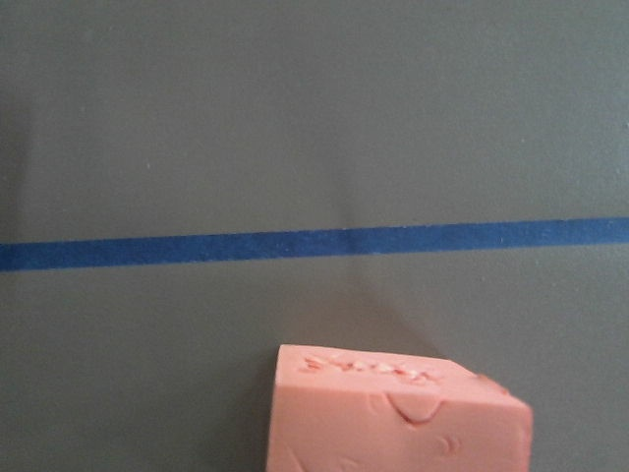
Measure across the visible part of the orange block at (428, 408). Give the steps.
Real span ~ 7.1 cm
Edge pixels: (271, 408), (530, 408)
Apparent span = 530 - 271 = 259 px
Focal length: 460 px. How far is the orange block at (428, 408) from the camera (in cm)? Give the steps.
Distance from the camera = focal length * real span / apparent span = 460 * 7.1 / 259 = 12.6 cm
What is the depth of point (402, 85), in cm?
17.6
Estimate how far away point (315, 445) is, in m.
0.11
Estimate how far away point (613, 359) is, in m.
0.17
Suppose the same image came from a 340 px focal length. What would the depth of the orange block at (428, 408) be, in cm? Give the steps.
Distance from the camera = focal length * real span / apparent span = 340 * 7.1 / 259 = 9.3 cm
